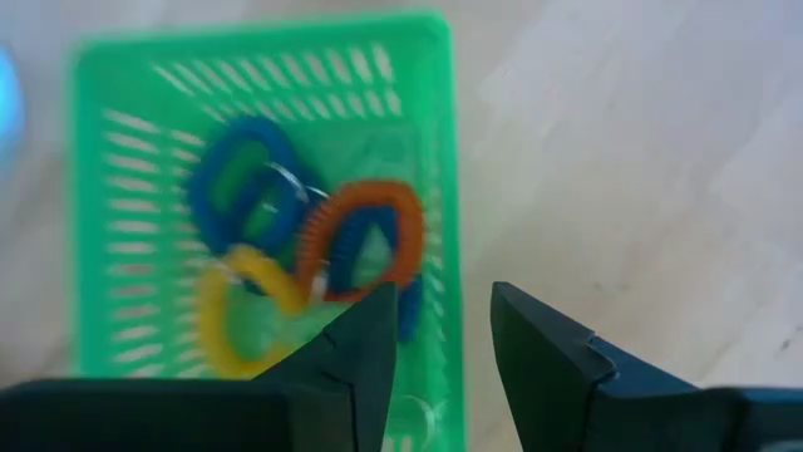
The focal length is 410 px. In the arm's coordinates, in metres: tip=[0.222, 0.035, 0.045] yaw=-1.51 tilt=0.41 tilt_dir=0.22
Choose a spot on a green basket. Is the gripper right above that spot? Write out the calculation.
Green basket: at (346, 79)
Spot straight below the gripper: (442, 297)
Error right in the picture ≈ -0.031 m
Error up in the picture ≈ 0.069 m
Picture right, in the arm's axes = (cos(yaw), sin(yaw)) = (cos(-1.51), sin(-1.51)) = (0.061, -0.998)
Picture up, in the arm's axes = (-sin(yaw), cos(yaw)) = (0.998, 0.061)
Move = error right × picture right + error up × picture up = -0.031 × (0.061, -0.998) + 0.069 × (0.998, 0.061) = (0.067, 0.035) m
New position = tip + move = (0.222, 0.035) + (0.067, 0.035) = (0.289, 0.070) m
Length of the move = √(0.067² + 0.035²) = 0.076 m
Lined up (within 0.02 m)? 0.076 ≥ 0.02, so no
